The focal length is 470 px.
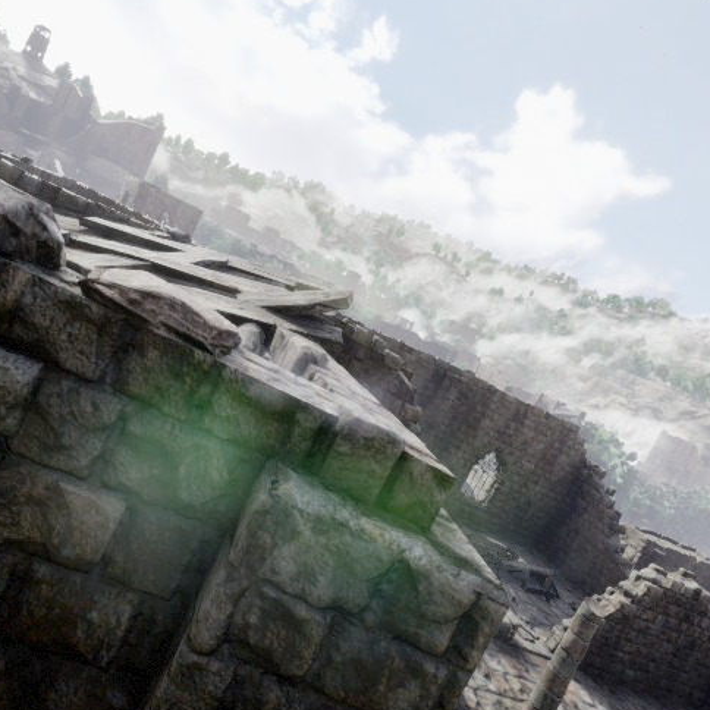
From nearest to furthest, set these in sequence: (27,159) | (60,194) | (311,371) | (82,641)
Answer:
(82,641)
(311,371)
(60,194)
(27,159)

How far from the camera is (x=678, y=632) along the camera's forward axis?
16.6m

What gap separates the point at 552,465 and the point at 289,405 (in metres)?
26.6

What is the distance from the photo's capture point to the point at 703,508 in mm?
75103

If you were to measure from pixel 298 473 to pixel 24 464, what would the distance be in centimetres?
119

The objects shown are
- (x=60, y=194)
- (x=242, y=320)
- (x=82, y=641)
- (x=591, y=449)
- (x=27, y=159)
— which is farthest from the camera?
(x=591, y=449)

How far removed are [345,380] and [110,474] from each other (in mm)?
2145

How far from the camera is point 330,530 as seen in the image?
2021mm

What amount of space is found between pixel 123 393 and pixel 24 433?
440 mm

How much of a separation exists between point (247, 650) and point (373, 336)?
10.6 metres

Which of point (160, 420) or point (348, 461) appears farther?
point (348, 461)

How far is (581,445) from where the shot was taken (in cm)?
2604

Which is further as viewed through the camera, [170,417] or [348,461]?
[348,461]

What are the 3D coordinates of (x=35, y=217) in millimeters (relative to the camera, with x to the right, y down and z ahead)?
(-1440, -618, 2026)

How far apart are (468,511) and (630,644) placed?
9.68 metres

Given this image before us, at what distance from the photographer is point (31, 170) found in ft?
50.5

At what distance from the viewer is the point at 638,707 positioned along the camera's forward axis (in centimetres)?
1579

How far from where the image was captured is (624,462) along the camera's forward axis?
68.6 m

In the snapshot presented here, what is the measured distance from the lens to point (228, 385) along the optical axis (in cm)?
214

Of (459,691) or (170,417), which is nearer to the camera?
(170,417)

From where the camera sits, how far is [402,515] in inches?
97.2

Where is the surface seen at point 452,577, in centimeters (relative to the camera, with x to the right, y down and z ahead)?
(43, 100, 219)

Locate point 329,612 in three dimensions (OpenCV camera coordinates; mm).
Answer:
(-115, 1106, 2079)
